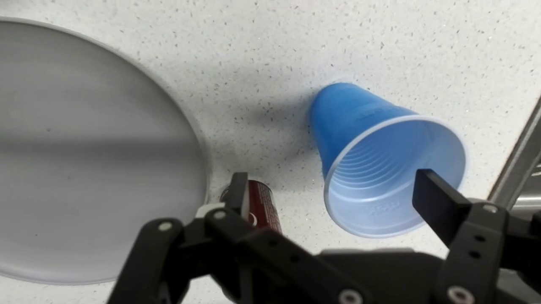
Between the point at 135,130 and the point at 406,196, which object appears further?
the point at 135,130

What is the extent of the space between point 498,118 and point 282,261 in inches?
13.54

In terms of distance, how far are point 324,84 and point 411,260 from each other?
0.211 m

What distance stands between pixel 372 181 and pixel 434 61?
13.1 cm

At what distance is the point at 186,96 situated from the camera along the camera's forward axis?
26.6 centimetres

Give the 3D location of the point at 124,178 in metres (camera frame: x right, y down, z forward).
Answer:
(-0.140, 0.028, 0.291)

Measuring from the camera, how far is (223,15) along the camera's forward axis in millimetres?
240

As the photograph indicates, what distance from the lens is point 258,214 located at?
0.266m

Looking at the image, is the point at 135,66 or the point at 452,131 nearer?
the point at 452,131

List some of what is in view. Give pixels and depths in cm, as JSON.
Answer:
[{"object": "blue cup", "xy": [359, 113], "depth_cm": 20.0}, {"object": "grey plate", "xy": [97, 127], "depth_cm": 26.4}, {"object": "red soda can", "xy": [263, 206], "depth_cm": 28.0}]

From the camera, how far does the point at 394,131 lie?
23.9 cm

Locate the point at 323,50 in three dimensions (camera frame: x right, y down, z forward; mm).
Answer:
(43, -84, 264)

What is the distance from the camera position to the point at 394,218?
0.222m

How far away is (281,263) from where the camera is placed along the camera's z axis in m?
0.081

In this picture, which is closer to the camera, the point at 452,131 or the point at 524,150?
the point at 452,131

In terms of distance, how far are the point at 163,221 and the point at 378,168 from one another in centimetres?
18.8

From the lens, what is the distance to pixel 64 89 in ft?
0.805

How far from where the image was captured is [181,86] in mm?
262
